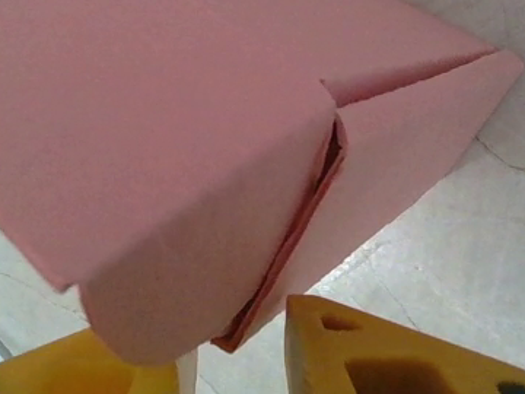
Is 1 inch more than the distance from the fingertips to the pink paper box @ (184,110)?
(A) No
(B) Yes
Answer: A
